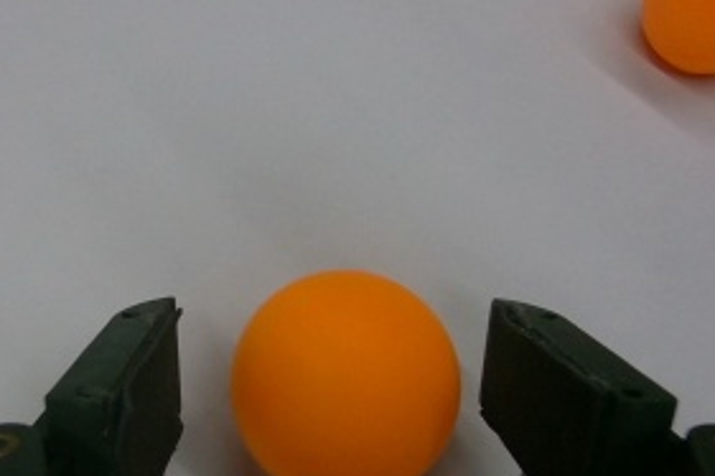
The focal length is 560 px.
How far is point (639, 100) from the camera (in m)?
0.155
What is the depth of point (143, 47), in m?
0.148
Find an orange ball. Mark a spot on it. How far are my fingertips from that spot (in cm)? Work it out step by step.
Where the fingertips would meet: pixel (330, 337), depth ≈ 11.2 cm
Orange ball: pixel (344, 372), depth ≈ 8.3 cm
Forward = object depth − fingertip depth = 8.3 − 11.2 = -2.9 cm
Right of the fingertips ≈ 0.0 cm
Down from the fingertips ≈ 0.4 cm
Straight-line distance = √(forward² + right² + down²) = √((-2.9)² + 0.0² + 0.4²) = 2.9 cm
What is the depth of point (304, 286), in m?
0.094
